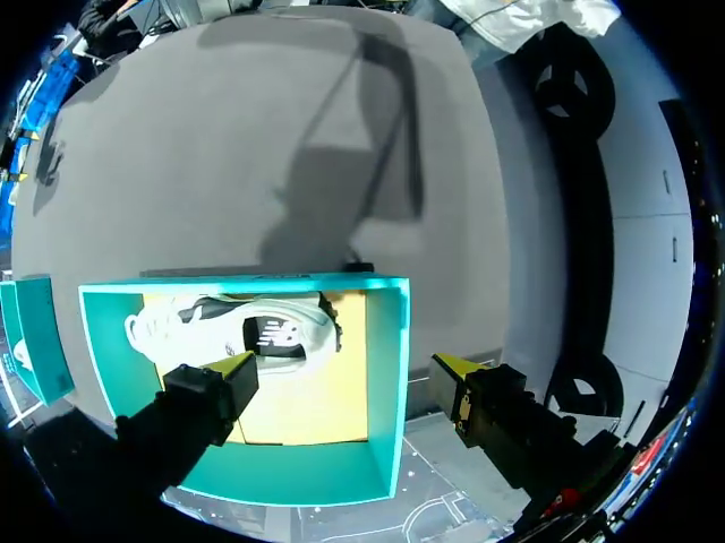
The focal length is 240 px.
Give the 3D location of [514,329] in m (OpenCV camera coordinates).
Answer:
(1.009, 0.371, 1.231)

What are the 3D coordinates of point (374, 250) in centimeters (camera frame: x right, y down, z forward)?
(2.8, -2.8, 33.3)

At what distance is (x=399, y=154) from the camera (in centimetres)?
33.3

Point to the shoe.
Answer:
[244, 328]

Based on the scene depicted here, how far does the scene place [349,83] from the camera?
1.023ft

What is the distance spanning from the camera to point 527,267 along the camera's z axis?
4.043 ft

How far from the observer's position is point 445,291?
1.169 feet

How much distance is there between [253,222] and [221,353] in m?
0.18

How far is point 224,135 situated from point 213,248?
17.6cm

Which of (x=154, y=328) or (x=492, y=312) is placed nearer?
(x=154, y=328)

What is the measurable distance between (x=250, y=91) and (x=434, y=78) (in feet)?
1.12

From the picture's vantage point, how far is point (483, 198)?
36.3 centimetres

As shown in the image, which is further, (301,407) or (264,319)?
(301,407)

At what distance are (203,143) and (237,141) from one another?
2.40 inches

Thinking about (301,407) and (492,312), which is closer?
(301,407)

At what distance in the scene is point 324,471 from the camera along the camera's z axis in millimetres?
262

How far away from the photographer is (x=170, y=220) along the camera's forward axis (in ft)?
0.91

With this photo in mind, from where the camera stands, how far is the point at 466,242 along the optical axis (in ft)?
1.18
